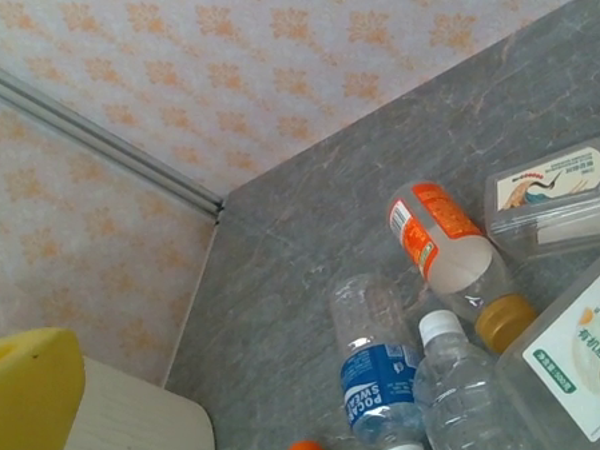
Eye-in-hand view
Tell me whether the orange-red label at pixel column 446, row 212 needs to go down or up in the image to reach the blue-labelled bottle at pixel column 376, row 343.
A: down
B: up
A
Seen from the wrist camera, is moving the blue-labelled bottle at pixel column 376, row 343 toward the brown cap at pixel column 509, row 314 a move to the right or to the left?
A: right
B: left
A
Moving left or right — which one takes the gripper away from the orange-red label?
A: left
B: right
A
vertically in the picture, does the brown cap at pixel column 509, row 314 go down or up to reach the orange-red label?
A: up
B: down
A
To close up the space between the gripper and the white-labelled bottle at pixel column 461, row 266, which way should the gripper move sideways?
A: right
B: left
A
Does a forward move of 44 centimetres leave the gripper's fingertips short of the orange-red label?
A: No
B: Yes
A
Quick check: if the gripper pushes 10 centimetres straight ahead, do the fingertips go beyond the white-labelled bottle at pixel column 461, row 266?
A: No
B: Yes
A
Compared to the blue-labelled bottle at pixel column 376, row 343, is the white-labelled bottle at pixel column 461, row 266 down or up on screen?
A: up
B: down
A
